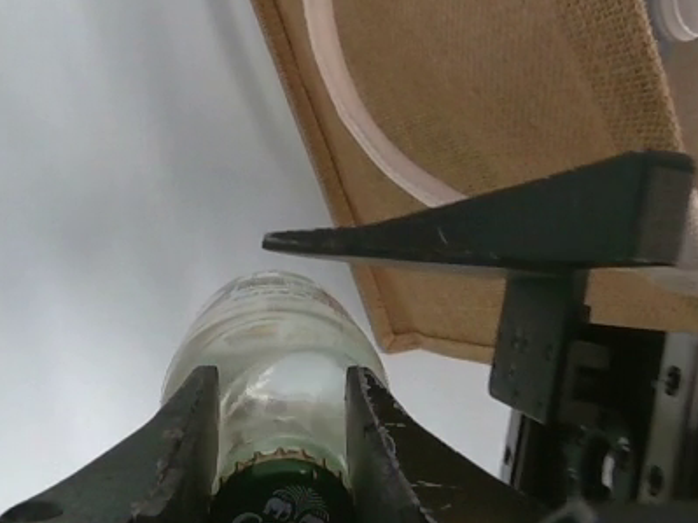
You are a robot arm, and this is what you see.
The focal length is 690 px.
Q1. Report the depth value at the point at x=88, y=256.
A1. 360 millimeters.

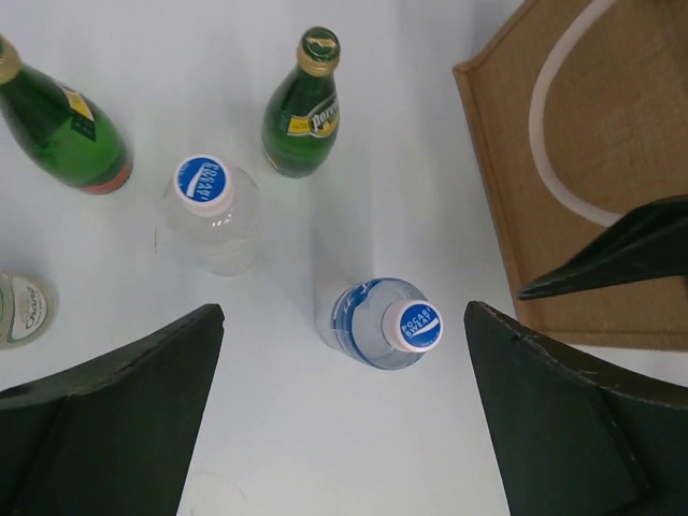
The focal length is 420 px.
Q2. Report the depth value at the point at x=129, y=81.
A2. 419 millimeters.

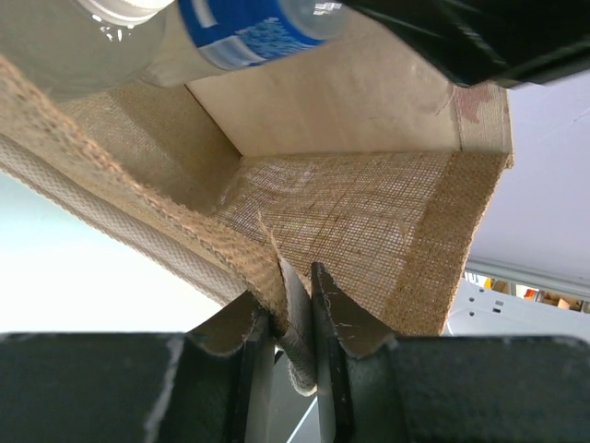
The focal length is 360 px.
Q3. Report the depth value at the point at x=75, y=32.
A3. 122 millimeters.

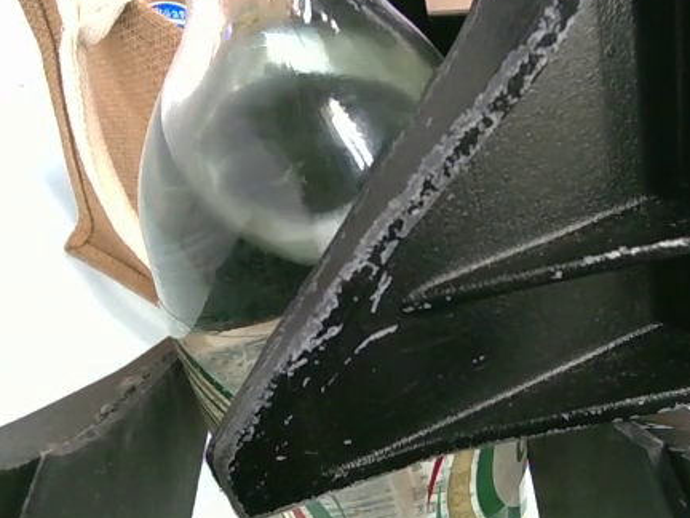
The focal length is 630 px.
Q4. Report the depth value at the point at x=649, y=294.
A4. 92 millimeters.

